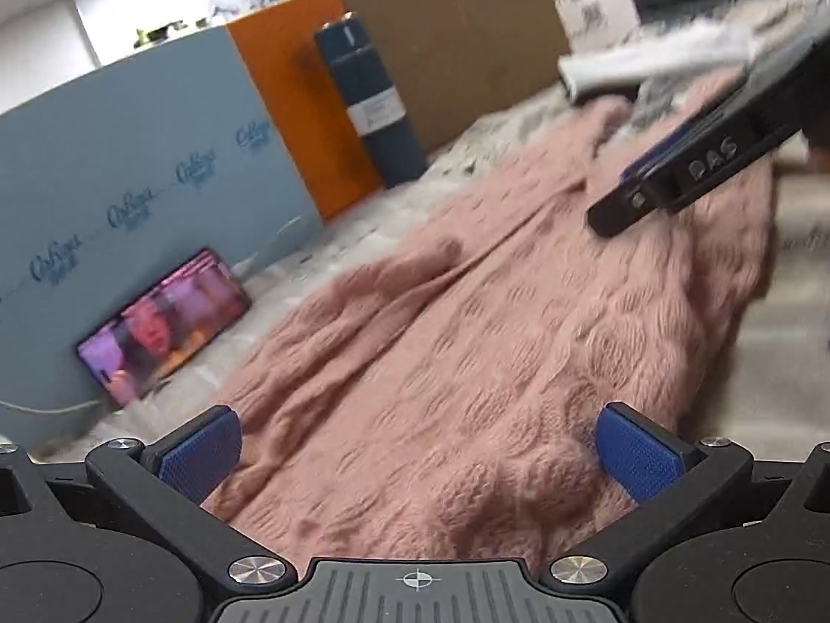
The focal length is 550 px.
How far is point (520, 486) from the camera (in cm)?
12.3
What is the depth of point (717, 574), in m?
0.054
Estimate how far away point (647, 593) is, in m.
0.054
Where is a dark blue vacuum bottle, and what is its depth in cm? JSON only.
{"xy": [375, 109], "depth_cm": 60.9}
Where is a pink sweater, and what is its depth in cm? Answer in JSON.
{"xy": [420, 408], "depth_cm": 22.2}
